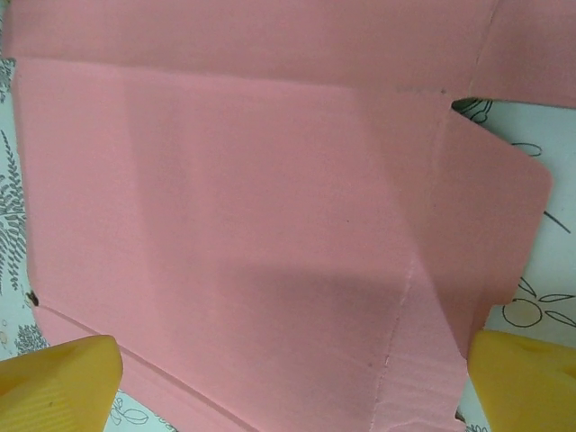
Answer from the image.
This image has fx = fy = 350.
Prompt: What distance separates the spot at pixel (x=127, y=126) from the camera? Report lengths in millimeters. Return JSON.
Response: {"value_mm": 145}

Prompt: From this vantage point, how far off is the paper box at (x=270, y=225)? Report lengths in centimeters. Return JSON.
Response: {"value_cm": 12.1}

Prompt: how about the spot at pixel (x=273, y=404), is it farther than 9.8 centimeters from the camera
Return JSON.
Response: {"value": true}

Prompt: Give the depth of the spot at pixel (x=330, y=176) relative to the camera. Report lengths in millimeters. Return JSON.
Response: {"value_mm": 108}

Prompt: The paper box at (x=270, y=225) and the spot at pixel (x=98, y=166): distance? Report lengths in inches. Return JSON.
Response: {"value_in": 3.6}

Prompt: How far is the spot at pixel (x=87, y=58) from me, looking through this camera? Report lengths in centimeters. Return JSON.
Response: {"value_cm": 14.9}

